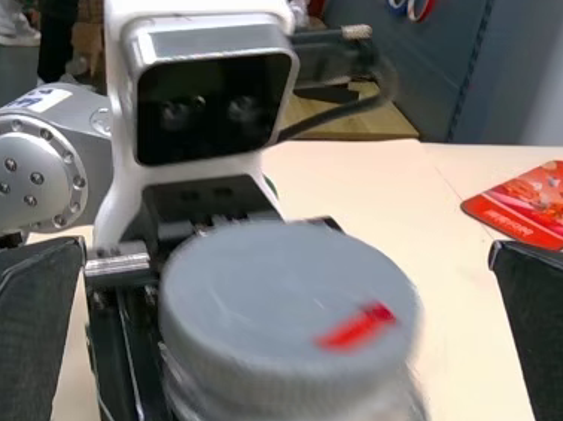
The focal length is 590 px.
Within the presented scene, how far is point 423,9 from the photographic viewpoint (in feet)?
3.942

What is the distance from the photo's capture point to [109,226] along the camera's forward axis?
0.634ft

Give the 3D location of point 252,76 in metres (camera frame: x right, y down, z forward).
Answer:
(-0.007, -0.034, 0.150)

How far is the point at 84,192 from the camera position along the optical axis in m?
0.248

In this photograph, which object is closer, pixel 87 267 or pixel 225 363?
pixel 225 363

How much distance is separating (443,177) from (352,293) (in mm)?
574

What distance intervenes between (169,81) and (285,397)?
0.283 feet

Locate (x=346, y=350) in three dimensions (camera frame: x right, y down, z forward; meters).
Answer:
(0.009, 0.020, 0.085)

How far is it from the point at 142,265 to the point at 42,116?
0.119 meters

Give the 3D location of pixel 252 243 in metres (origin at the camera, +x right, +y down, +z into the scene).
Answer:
(-0.005, 0.006, 0.104)

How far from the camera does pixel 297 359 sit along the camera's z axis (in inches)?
3.23

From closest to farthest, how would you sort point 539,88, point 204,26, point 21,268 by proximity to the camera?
1. point 21,268
2. point 204,26
3. point 539,88

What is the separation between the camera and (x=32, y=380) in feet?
0.246

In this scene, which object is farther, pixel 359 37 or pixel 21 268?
pixel 359 37

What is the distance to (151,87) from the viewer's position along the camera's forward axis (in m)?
0.140

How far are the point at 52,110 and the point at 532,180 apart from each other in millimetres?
552

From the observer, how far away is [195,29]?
0.143m

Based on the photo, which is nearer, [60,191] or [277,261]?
[277,261]

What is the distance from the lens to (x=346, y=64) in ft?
0.621

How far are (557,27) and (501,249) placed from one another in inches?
45.10

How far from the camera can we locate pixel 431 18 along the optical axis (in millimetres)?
1178

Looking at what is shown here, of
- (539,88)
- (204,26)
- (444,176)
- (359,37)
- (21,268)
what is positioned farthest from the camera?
(539,88)

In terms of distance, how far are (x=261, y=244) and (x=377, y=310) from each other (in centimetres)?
2.3
